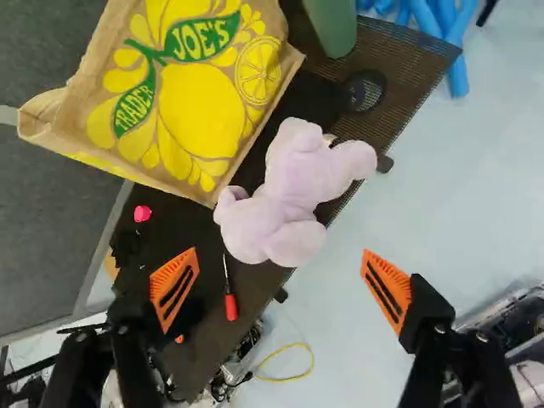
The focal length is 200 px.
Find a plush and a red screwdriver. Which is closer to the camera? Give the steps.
Plush: at (273, 225), depth: about 30.8 cm
Red screwdriver: at (231, 309), depth: about 52.1 cm
Compare the depths: 30.8 < 52.1
Closer: plush
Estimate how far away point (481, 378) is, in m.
0.083
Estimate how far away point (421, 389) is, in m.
0.079
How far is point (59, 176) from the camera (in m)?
0.561
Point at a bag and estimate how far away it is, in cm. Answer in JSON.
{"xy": [178, 84], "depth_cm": 38.3}
